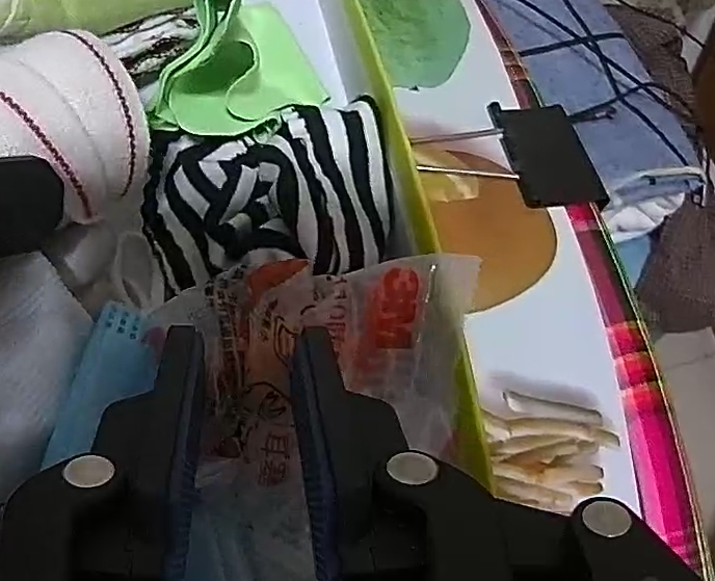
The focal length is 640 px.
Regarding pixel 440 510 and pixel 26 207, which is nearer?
pixel 440 510

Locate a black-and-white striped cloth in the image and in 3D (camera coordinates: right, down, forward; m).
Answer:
[275,186], at (-0.020, -0.025, 0.155)

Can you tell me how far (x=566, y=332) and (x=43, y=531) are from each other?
0.151m

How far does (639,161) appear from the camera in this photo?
19.19 inches

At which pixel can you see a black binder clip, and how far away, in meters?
(557, 155), 0.218 meters

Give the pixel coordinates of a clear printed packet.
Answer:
(391, 310)

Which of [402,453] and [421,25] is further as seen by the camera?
[421,25]

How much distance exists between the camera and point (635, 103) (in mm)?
527

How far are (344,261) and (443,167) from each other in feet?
0.252

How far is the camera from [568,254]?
0.195m

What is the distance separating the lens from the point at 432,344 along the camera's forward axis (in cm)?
13.2

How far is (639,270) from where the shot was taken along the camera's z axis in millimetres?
577

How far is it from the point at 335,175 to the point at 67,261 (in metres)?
0.071

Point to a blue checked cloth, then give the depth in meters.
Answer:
(577, 40), 0.547 meters

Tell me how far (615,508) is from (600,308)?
118mm

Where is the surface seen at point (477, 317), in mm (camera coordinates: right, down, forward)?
(34, 8, 180)

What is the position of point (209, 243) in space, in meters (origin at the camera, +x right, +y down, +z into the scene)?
(-0.036, -0.011, 0.154)

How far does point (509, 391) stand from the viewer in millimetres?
168

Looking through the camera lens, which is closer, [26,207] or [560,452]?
[26,207]

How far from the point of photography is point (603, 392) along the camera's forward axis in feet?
0.557

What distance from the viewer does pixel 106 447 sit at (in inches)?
3.26
